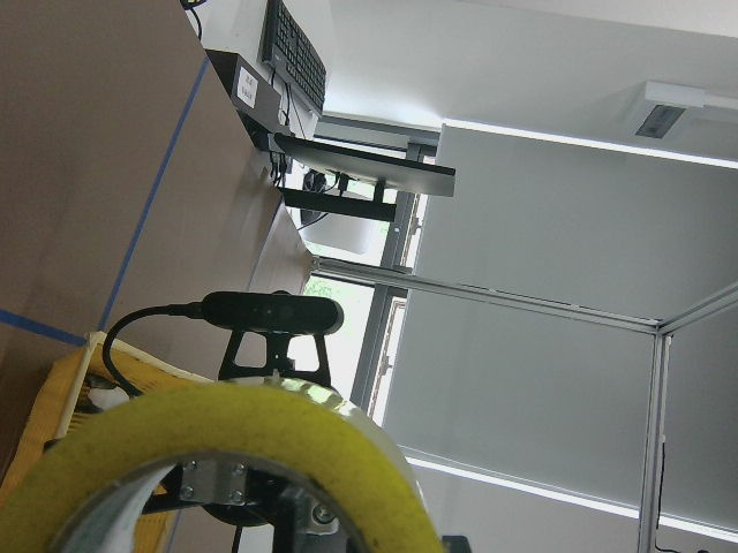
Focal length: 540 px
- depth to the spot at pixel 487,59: 7.6 feet.
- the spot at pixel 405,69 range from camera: 8.3 feet.
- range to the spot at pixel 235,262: 3.1 feet.
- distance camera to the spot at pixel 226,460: 0.4 feet.
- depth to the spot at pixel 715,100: 7.4 feet.
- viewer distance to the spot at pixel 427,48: 7.7 feet.
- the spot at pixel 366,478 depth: 0.4 feet.
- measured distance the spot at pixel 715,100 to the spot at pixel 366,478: 8.9 feet.
